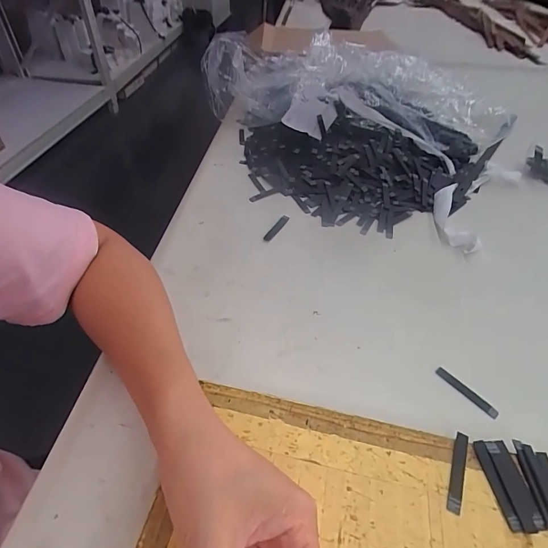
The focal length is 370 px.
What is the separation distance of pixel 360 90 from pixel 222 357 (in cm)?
59.4

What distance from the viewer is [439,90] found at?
74.5 centimetres

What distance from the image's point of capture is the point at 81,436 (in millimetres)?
292

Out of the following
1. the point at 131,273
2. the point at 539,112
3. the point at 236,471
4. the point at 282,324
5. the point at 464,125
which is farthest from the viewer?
the point at 539,112

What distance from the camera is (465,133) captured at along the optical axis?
69.4cm

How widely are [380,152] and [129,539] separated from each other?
0.59 m

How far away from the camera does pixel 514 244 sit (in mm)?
500

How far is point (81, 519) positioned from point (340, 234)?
1.335ft

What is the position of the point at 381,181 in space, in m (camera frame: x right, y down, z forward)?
(0.170, -0.146, 0.583)

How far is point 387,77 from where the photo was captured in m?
0.71

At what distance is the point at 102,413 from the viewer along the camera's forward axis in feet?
1.00

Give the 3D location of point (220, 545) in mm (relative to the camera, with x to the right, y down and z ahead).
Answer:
(-25, 129, 175)

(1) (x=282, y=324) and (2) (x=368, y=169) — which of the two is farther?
(2) (x=368, y=169)

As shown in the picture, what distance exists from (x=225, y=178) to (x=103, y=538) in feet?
1.56

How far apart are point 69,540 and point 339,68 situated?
2.664 ft

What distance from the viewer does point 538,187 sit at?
0.63 metres

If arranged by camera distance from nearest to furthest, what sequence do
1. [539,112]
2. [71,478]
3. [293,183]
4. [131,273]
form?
[71,478] → [131,273] → [293,183] → [539,112]

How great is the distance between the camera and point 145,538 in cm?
23.8

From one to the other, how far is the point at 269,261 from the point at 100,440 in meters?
0.26

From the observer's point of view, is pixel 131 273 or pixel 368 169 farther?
pixel 368 169

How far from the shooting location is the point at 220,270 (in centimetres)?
43.0

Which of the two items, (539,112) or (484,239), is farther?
(539,112)

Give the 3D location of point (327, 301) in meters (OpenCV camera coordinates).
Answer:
(0.061, 0.031, 0.416)
